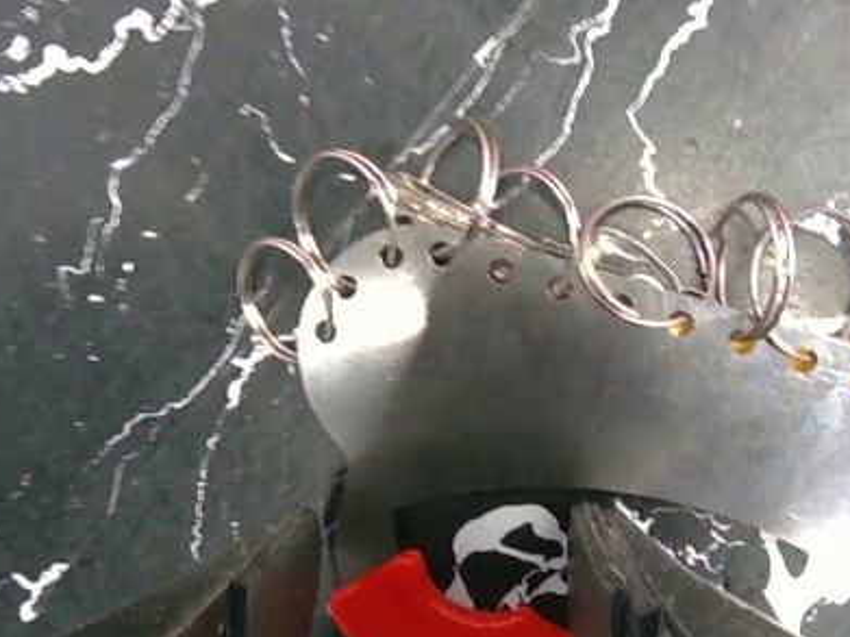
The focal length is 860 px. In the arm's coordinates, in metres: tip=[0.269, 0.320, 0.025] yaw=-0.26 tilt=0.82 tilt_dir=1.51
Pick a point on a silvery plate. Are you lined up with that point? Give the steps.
Silvery plate: at (618, 403)
Going straight down, the gripper lands at: (451, 512)
Gap right in the image ≈ 0.030 m
Gap up in the image ≈ 0.020 m
Image right, in the arm's axes = (cos(yaw), sin(yaw)) = (cos(-0.26), sin(-0.26)) = (0.966, -0.257)
Image up, in the arm's axes = (-sin(yaw), cos(yaw)) = (0.257, 0.966)
Move = gap right × image right + gap up × image up = 0.030 × (0.966, -0.257) + 0.020 × (0.257, 0.966) = (0.034, 0.012) m
New position = tip + move = (0.269, 0.320) + (0.034, 0.012) = (0.303, 0.332) m
Length of the move = √(0.034² + 0.012²) = 0.036 m
Lined up (within 0.02 m)? 0.036 ≥ 0.02, so no
